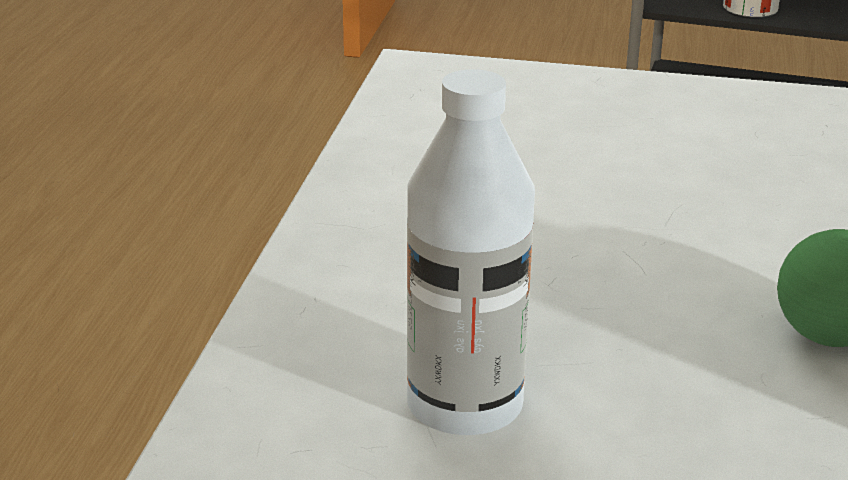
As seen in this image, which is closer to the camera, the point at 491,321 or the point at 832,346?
the point at 491,321

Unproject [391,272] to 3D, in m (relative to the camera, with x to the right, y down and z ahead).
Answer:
(-0.020, 0.020, 0.836)

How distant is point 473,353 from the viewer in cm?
67.2

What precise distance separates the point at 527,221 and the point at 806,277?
18.5cm

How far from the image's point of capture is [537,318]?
2.601 ft

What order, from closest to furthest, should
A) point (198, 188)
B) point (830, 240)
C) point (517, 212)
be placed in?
1. point (517, 212)
2. point (830, 240)
3. point (198, 188)

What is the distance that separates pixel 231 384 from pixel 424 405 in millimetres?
111

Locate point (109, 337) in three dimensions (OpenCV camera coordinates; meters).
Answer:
(-0.502, 0.156, 2.146)

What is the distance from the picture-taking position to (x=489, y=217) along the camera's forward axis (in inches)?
24.96

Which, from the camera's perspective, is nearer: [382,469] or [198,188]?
[382,469]

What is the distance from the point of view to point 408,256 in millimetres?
672

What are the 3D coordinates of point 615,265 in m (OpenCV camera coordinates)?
(0.120, 0.016, 0.845)

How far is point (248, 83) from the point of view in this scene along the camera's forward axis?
3012mm

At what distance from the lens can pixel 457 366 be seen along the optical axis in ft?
2.22

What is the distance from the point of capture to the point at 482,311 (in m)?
0.66

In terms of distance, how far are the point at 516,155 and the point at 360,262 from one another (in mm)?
223

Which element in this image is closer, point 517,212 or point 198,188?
point 517,212

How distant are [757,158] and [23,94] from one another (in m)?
2.29

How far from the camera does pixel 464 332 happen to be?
66.6cm

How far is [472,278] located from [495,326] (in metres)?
0.03

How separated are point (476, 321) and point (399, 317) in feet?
0.45

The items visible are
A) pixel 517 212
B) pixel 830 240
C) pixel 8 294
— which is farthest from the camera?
pixel 8 294

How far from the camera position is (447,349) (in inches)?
26.50
